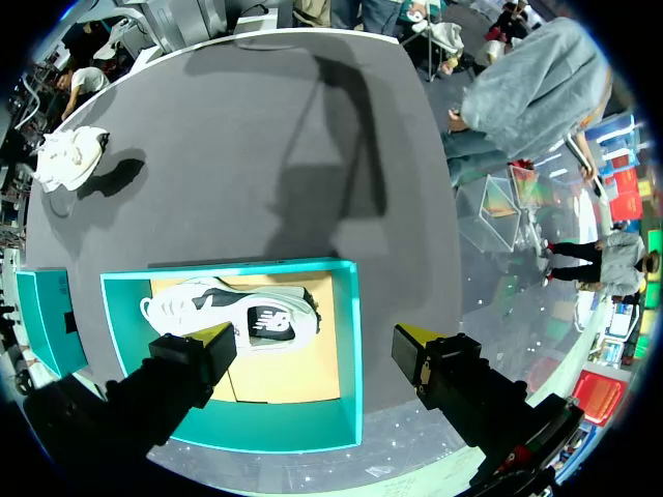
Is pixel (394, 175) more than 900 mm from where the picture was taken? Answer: No.
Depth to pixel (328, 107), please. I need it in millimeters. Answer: 382 mm.
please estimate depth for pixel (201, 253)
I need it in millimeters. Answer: 348 mm.
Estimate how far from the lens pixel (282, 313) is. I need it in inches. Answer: 12.3 in.
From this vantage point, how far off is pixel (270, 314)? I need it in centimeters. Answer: 30.8 cm.
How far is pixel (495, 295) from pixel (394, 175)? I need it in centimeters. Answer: 164.3 cm.
